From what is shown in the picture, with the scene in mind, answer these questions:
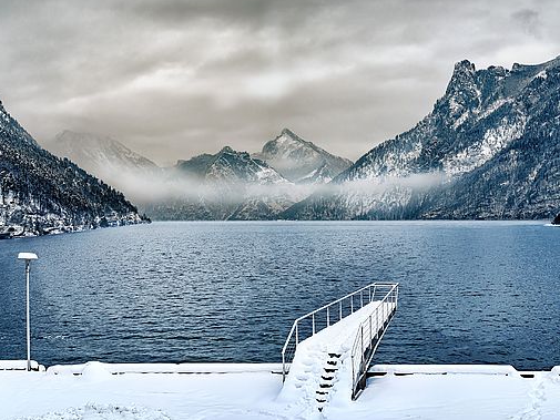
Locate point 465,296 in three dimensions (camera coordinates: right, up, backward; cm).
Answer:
(2041, -958, -6960)

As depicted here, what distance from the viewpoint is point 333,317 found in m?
52.9

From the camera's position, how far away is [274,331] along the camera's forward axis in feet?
170

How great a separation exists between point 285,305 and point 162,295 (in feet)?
56.2

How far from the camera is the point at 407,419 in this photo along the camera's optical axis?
18977 millimetres

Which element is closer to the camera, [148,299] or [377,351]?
[377,351]

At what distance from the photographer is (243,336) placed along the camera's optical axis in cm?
5066

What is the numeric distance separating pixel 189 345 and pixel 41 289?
137 ft

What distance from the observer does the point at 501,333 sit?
1947 inches

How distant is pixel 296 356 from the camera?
22673 millimetres

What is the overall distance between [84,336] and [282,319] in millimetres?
16021

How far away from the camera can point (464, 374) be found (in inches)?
960

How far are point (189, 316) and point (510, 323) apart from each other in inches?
1137

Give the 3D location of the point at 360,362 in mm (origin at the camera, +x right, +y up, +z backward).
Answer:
(3006, -5700, -23747)

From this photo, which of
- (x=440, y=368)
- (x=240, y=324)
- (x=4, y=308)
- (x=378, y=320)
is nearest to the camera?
(x=440, y=368)

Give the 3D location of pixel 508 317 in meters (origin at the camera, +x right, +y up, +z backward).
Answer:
(20.51, -9.70, -56.19)

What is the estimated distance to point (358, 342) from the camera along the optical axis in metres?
25.2

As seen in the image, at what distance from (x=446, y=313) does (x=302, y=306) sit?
564 inches

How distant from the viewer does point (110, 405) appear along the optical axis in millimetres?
21406

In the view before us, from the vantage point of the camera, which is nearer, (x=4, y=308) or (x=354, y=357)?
(x=354, y=357)

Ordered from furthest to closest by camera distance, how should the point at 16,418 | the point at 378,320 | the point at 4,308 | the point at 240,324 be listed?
1. the point at 4,308
2. the point at 240,324
3. the point at 378,320
4. the point at 16,418

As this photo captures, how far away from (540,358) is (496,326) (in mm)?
11461

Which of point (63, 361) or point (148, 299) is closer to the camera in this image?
point (63, 361)
